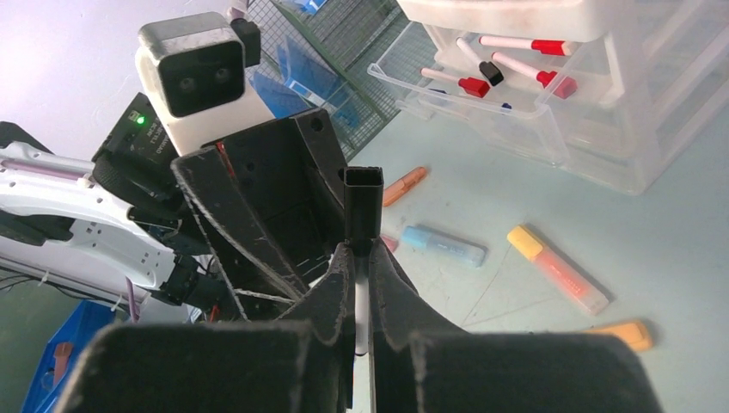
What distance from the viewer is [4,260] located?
81.0cm

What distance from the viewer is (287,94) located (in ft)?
2.390

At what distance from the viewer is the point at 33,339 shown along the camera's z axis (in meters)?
0.923

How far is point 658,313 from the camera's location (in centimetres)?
30.5

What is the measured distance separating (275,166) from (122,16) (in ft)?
2.541

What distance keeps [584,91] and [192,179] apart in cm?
28.5

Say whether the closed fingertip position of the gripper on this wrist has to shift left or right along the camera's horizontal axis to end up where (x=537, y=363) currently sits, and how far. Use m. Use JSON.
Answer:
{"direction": "right", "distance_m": 0.016}

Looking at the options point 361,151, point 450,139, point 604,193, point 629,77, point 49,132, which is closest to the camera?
point 629,77

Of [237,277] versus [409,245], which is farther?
[409,245]

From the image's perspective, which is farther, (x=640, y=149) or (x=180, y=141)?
(x=640, y=149)

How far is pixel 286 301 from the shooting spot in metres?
0.189

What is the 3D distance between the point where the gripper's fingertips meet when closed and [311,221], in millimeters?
80

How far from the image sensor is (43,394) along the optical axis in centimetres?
81.6

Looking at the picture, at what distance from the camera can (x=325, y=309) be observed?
82 mm

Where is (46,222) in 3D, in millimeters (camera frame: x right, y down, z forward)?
(-375, 18, 428)

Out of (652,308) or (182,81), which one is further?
(652,308)

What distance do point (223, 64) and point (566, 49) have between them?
0.919 feet

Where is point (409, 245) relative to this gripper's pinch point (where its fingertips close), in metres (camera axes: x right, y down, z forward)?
(0.059, 0.036, 0.358)

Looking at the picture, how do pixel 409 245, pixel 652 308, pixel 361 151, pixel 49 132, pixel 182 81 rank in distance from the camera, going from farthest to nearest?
pixel 49 132
pixel 361 151
pixel 409 245
pixel 652 308
pixel 182 81

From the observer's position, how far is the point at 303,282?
17.0 centimetres

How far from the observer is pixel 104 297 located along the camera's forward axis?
3.070 feet

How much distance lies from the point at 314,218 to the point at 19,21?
0.820 metres

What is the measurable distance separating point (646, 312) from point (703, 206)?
0.357 ft

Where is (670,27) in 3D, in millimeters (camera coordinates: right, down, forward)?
(220, -130, 266)

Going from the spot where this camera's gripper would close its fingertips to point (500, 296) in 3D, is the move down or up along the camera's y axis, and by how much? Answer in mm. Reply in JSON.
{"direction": "down", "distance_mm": 79}

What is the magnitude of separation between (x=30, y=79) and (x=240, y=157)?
2.630 ft

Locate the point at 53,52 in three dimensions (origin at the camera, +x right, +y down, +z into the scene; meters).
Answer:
(-0.603, -0.295, 0.705)
